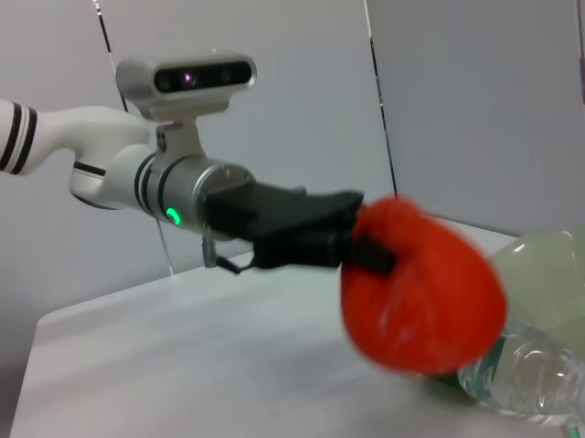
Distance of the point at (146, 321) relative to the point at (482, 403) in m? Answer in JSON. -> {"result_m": 0.420}
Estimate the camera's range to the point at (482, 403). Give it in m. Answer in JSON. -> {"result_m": 0.392}
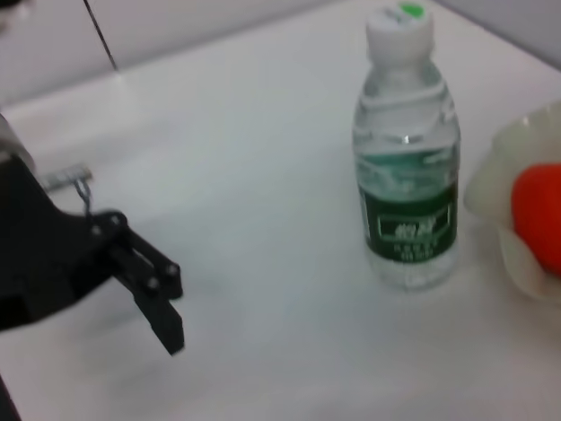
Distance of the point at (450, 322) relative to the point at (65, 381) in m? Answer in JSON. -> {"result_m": 0.244}
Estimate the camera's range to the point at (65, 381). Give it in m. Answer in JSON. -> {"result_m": 0.352}
